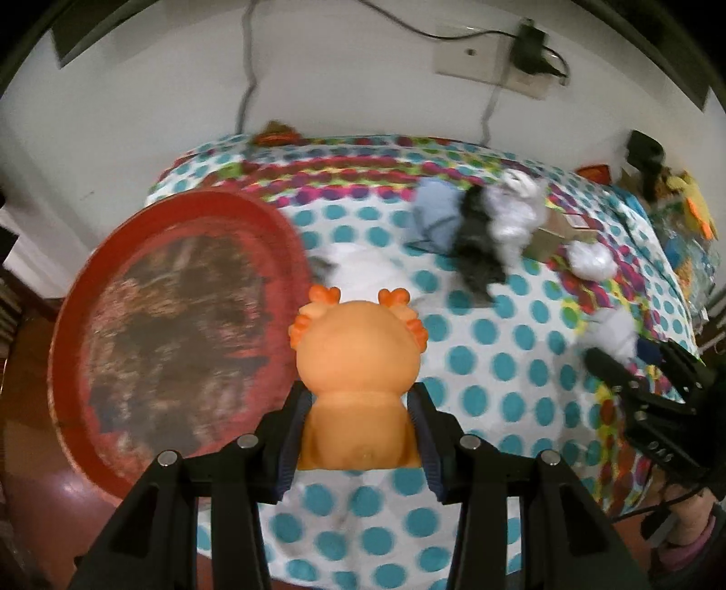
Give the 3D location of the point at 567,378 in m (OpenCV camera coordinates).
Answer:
(0.188, 0.058, 0.193)

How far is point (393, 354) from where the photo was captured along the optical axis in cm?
10.3

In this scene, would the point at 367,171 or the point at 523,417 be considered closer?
the point at 523,417

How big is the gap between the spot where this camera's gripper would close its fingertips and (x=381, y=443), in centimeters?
4.6

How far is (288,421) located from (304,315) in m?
0.05

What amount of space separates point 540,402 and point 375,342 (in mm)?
178

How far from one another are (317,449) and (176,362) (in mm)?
186

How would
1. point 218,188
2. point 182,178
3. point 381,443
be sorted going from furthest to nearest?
point 182,178 → point 218,188 → point 381,443

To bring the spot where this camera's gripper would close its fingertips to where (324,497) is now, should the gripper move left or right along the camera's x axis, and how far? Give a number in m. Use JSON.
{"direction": "left", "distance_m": 0.023}

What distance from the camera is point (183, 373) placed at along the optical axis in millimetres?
200

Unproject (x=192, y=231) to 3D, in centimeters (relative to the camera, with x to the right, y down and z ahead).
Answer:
(-19.3, -9.6, 27.4)

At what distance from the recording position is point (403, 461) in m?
0.09

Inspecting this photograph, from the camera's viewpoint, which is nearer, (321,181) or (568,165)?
(321,181)

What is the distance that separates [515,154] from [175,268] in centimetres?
51.2

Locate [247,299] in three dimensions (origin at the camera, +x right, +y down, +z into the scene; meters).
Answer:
(-0.097, -0.013, 0.232)

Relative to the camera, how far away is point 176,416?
0.18 meters

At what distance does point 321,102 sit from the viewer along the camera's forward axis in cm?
31.1

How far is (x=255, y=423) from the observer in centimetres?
18.4

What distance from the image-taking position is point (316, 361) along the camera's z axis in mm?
102

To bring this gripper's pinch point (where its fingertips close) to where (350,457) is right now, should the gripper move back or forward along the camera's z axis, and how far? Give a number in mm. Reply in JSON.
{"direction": "back", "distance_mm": 47}

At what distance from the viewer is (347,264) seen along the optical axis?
0.19 meters

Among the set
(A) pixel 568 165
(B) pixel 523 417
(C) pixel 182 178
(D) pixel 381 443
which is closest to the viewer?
(D) pixel 381 443

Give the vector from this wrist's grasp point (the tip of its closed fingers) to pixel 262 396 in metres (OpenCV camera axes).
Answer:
(-0.072, 0.027, 0.063)

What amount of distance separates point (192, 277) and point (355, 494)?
245mm

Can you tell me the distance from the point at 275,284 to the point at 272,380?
0.09 m

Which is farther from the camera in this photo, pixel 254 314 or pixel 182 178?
pixel 182 178

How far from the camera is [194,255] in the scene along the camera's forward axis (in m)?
0.26
